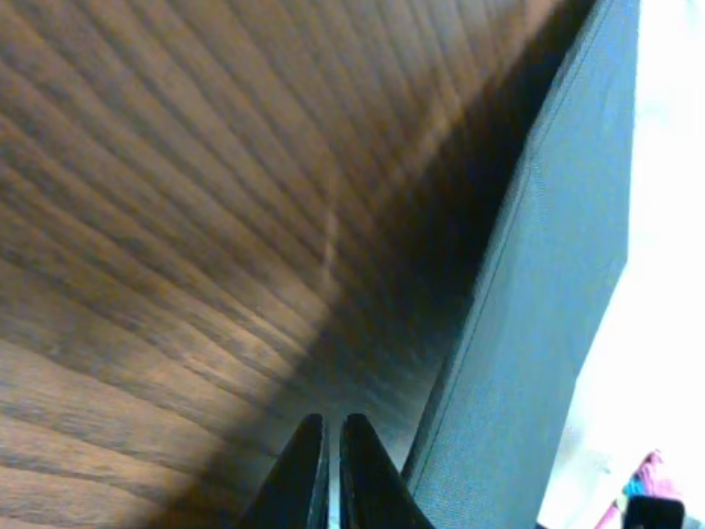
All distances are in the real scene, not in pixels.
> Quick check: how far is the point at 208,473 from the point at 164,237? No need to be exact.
3 in
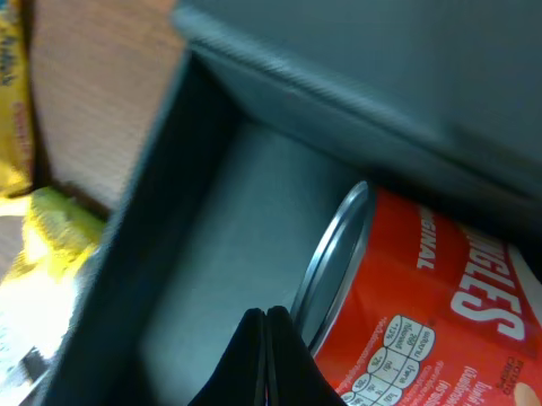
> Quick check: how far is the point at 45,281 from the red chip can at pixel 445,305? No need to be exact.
5 in
